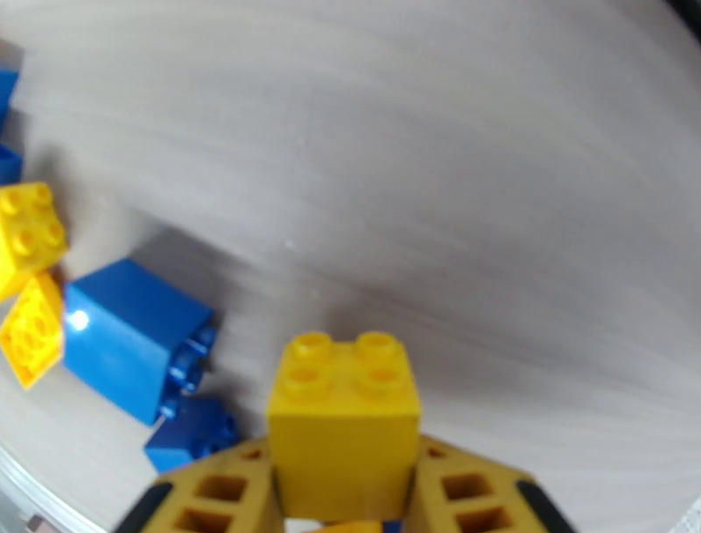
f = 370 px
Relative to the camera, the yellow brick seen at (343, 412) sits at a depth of 0.07 m.
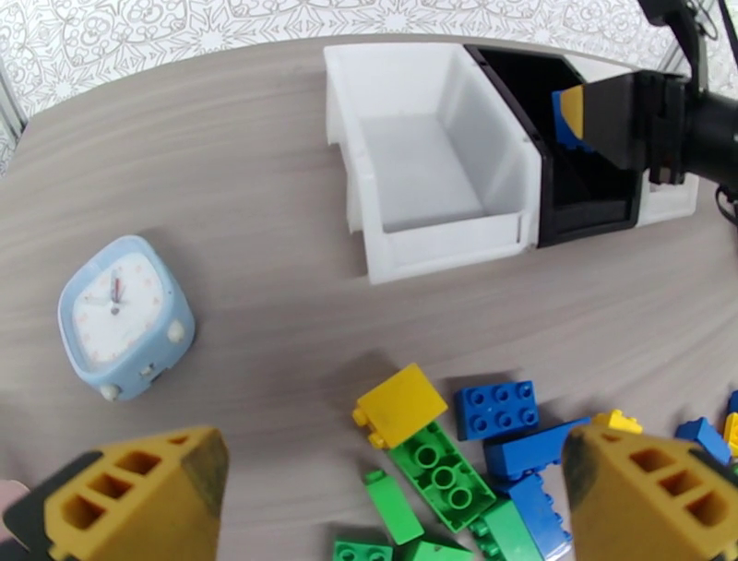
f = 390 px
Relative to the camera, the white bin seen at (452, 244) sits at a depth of 0.24 m.
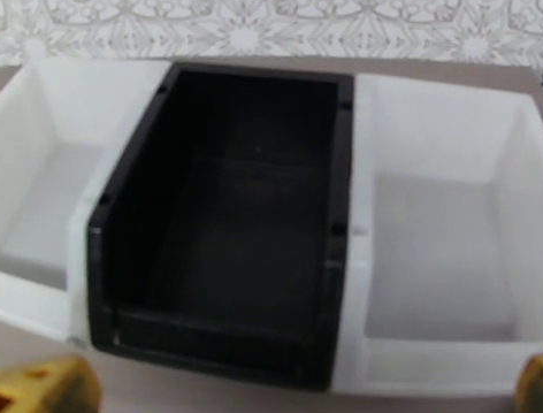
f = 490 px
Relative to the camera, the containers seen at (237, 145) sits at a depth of 0.34 m.
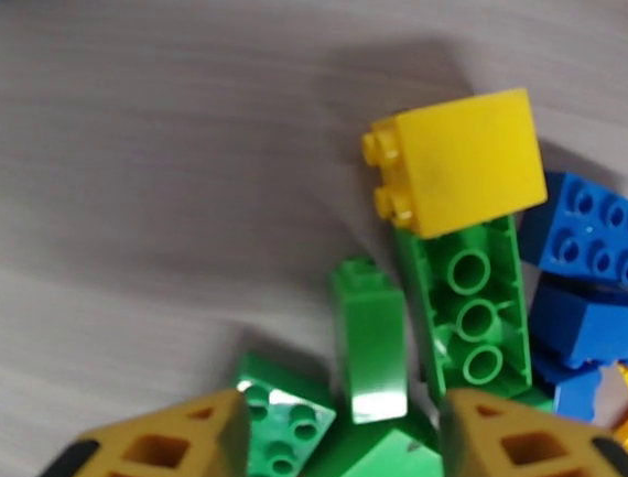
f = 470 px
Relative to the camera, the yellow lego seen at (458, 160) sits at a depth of 0.11 m.
